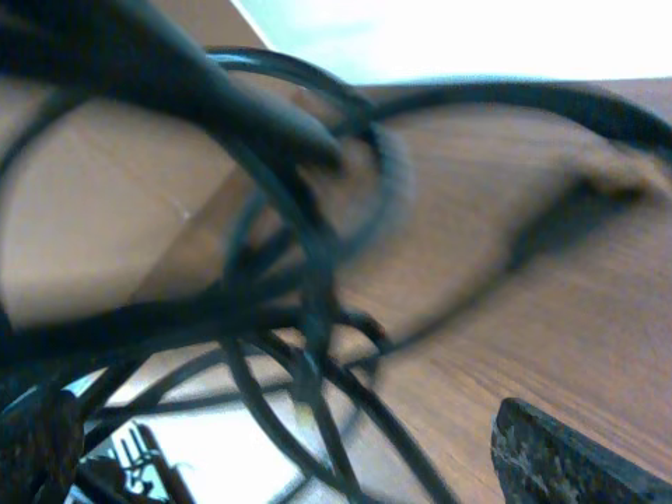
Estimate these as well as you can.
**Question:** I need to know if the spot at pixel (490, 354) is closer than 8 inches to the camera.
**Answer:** no

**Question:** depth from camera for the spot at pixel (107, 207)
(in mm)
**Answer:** 900

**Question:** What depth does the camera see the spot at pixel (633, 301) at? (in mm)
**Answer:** 426

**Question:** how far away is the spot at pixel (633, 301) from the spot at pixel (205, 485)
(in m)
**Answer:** 0.515

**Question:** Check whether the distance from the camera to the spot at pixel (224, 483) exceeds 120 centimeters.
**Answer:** no

